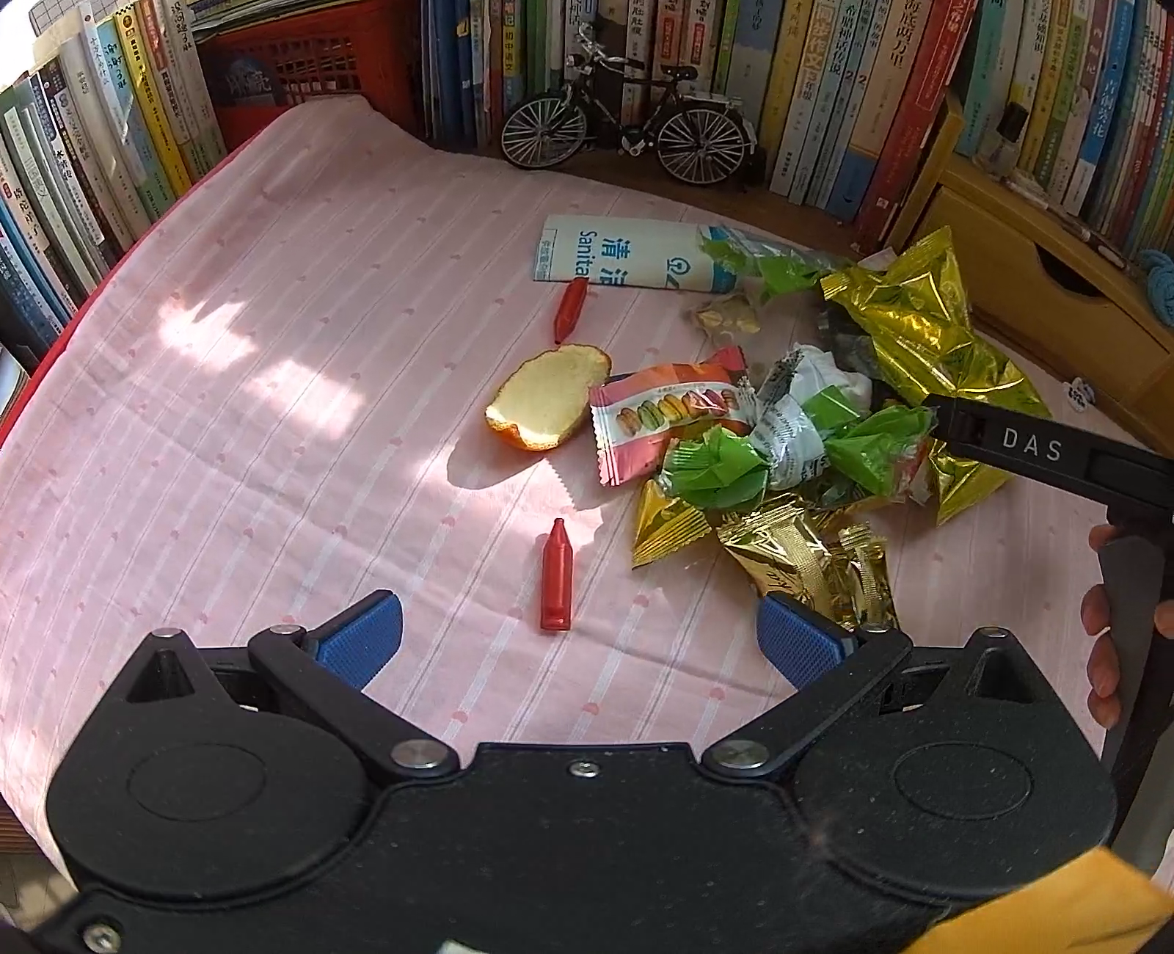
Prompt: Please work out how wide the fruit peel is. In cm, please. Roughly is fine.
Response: 4 cm

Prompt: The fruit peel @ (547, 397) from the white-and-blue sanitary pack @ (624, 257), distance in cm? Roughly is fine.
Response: 11 cm

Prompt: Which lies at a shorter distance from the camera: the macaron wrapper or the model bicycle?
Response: the macaron wrapper

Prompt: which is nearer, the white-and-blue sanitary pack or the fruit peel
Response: the fruit peel

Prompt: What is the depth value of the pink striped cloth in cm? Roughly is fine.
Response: 27 cm

